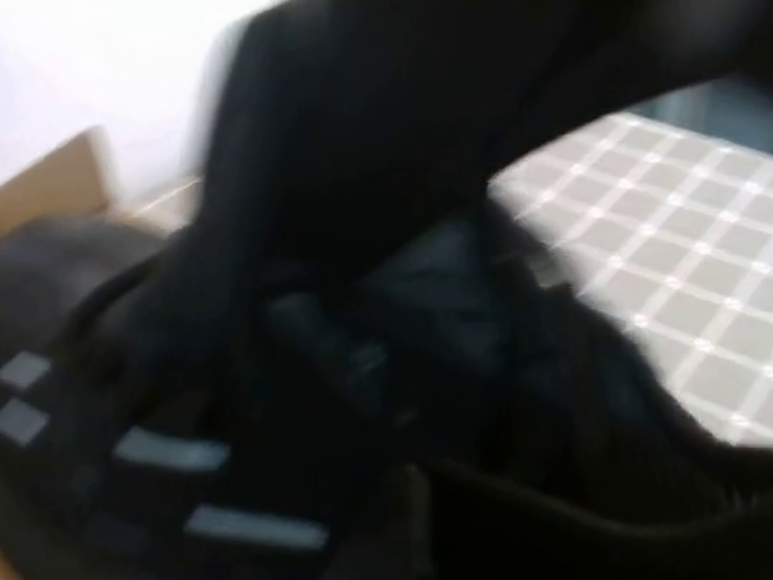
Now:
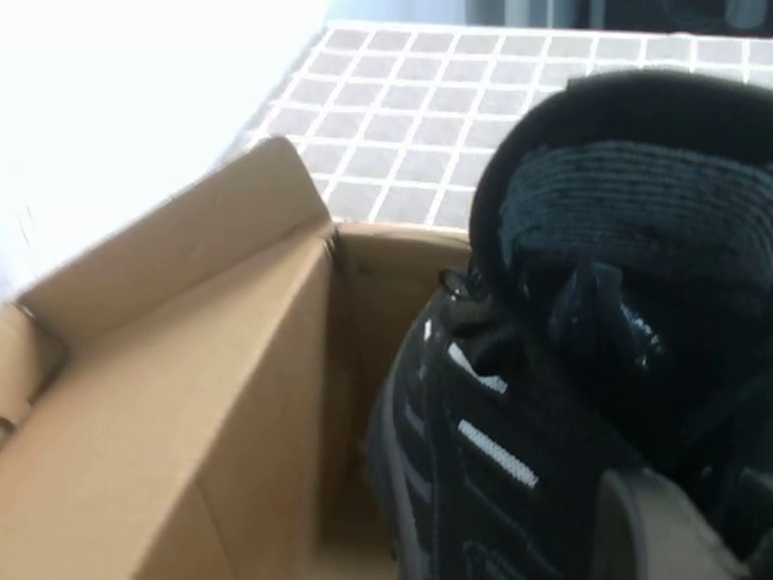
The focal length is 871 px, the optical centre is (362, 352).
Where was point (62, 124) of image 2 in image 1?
[69, 78]
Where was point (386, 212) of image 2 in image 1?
hidden
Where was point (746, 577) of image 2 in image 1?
on the gripper
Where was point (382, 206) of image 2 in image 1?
hidden
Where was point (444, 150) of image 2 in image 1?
hidden
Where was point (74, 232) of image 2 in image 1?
hidden
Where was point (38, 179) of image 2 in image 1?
[30, 116]
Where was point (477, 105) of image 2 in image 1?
hidden
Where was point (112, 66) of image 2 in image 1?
[139, 42]
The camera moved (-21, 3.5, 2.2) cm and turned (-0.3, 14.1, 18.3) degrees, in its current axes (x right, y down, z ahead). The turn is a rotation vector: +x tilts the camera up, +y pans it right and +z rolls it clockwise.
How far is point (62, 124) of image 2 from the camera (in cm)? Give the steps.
Same point in image 1: (69, 78)
Lens distortion: small
Corrected for the turn = (69, 78) rotated by (0.3, -14.1, -18.3) degrees = (-282, 193)
Shift in x = -282 − 62 = -344 px
Pixels from centre = -282 − 362 = -644 px
Depth = (focal length × move right − pixels from centre × move ahead) / shift = (871 × (-21) − (-644) × 2.2) / (-344) = (-18291 − (-1416.8)) / (-344) = -16874.2 / (-344) = 49.1 cm
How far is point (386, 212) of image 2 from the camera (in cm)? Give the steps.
Same point in image 1: hidden, so can't triangulate
Depth ≈ 58.8 cm
